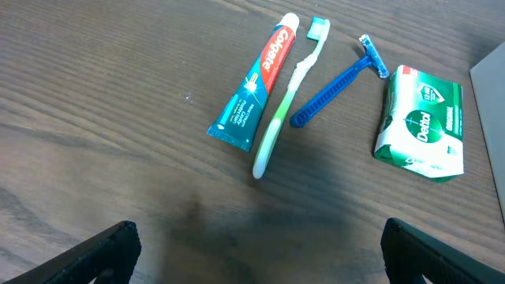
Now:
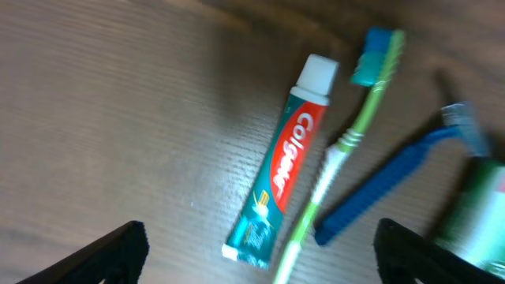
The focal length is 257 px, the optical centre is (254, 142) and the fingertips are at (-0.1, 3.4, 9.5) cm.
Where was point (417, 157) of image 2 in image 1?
[353, 71]
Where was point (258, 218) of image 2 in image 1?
[247, 92]
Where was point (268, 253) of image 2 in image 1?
[252, 132]
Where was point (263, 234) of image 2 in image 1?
[249, 111]
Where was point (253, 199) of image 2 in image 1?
[245, 80]
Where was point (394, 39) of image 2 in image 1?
[326, 21]
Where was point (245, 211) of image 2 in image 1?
[236, 91]
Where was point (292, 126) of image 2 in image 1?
[276, 35]
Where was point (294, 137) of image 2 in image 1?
[277, 41]
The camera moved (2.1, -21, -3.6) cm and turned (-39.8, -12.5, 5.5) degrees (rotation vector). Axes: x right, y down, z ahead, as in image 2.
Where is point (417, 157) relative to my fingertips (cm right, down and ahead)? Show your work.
In image 1: (353, 71)
Lens distortion: small
Corrected for the turn = (353, 71) rotated by (39.8, 12.5, -5.5) degrees = (518, -314)
Disparity in y = -314 - 157 = -471 px
Pixels from centre = -314 - 142 = -456 px
Depth = (focal length * move down - pixels from centre * move ahead) / disparity = (257 * (-21) - (-456) * (-3.6)) / (-471) = (-5397 - 1641.6) / (-471) = -7038.6 / (-471) = 14.9 cm
Right of the camera = (x - centre x) * depth / focal length = (417 - 254) * 14.9 / 257 = 9.5 cm
Down from the camera = (y - centre y) * depth / focal length = (157 - 142) * 14.9 / 257 = 0.9 cm
From the fingertips = (right, down, depth) - fingertips = (9.5, 0.9, 14.9) - (-0.1, 3.4, 9.5) = (9.6, -2.5, 5.4) cm
Between the fingers? no
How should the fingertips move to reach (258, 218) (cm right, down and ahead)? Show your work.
In image 1: (247, 92)
Lens distortion: small
Corrected for the turn = (247, 92) rotated by (39.8, 12.5, -5.5) degrees = (299, -180)
Disparity in y = -180 - 218 = -398 px
Pixels from centre = -180 - 142 = -322 px
Depth = (focal length * move down - pixels from centre * move ahead) / disparity = (257 * (-21) - (-322) * (-3.6)) / (-398) = (-5397 - 1159.2) / (-398) = -6556.2 / (-398) = 16.5 cm
Right of the camera = (x - centre x) * depth / focal length = (258 - 254) * 16.5 / 257 = 0.3 cm
Down from the camera = (y - centre y) * depth / focal length = (218 - 142) * 16.5 / 257 = 4.9 cm
From the fingertips = (right, down, depth) - fingertips = (0.3, 4.9, 16.5) - (-0.1, 3.4, 9.5) = (0.4, 1.5, 7.0) cm
Between the fingers? no
